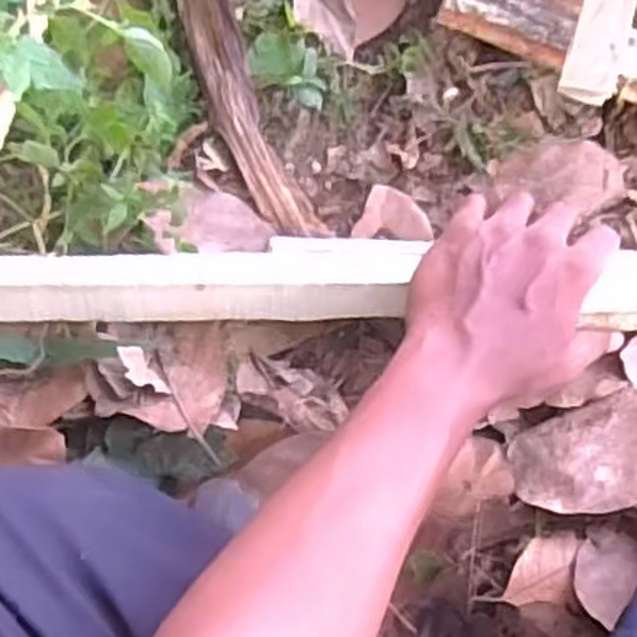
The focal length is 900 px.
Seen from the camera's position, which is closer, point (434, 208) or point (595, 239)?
point (595, 239)

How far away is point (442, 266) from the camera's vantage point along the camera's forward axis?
47.1 centimetres

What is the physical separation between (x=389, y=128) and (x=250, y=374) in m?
0.18

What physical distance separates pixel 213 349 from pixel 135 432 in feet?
0.20

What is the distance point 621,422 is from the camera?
51.2 cm

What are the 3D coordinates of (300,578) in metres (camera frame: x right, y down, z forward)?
(-0.006, 0.092, 0.314)

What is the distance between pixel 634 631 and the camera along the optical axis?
44.0 cm

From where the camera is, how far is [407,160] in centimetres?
55.6

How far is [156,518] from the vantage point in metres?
0.38

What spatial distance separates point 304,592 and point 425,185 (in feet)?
1.04

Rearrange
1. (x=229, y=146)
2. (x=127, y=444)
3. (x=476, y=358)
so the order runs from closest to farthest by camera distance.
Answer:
(x=476, y=358) → (x=127, y=444) → (x=229, y=146)

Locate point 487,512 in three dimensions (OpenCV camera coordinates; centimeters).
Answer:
(9.6, 11.0, 50.2)

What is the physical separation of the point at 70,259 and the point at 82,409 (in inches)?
3.23

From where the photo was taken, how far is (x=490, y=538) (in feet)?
1.65

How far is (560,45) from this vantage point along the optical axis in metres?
0.55

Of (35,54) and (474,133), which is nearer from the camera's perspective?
(35,54)

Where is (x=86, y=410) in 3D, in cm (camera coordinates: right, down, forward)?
(-12.6, 5.1, 49.3)

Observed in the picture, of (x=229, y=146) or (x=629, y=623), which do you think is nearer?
(x=629, y=623)

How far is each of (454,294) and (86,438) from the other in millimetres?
217

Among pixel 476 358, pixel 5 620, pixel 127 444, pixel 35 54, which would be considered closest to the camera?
pixel 5 620

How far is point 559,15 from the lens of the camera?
0.55m

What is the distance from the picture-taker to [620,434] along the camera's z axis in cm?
51.0

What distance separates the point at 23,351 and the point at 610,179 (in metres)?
0.36
